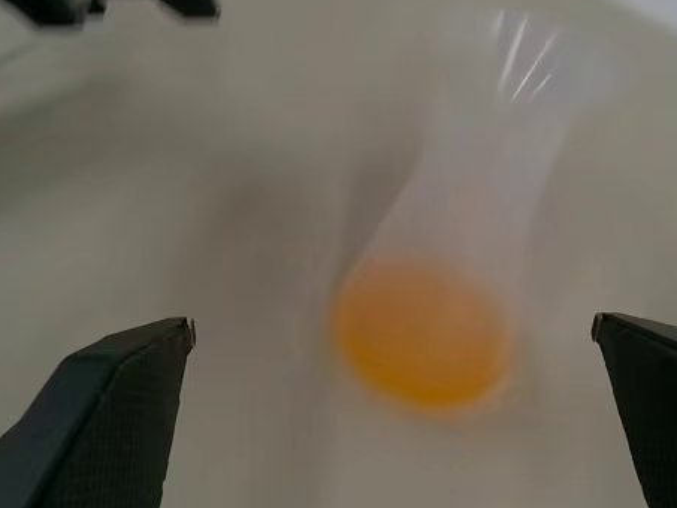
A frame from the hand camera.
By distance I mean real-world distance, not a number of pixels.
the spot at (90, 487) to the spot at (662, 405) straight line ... 0.07 metres
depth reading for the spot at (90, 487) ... 0.06 metres
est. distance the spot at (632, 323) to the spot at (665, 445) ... 0.02 metres
